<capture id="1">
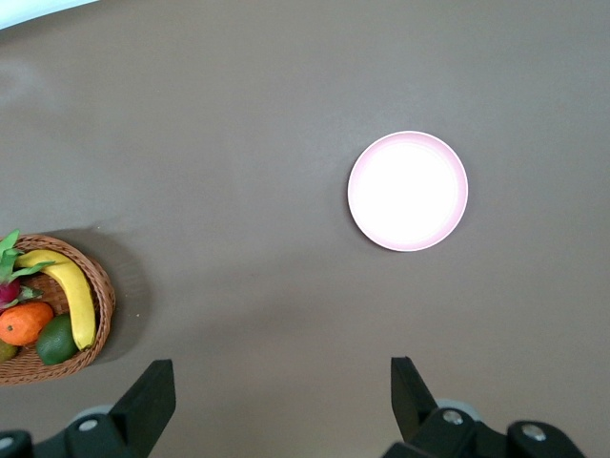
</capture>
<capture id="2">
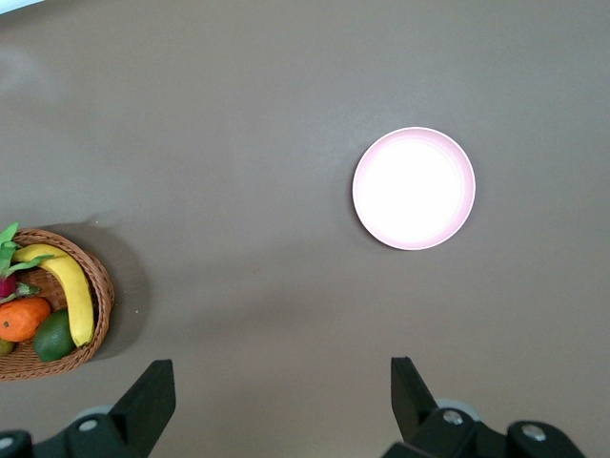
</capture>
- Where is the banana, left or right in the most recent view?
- Left
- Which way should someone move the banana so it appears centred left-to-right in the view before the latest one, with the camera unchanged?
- Right
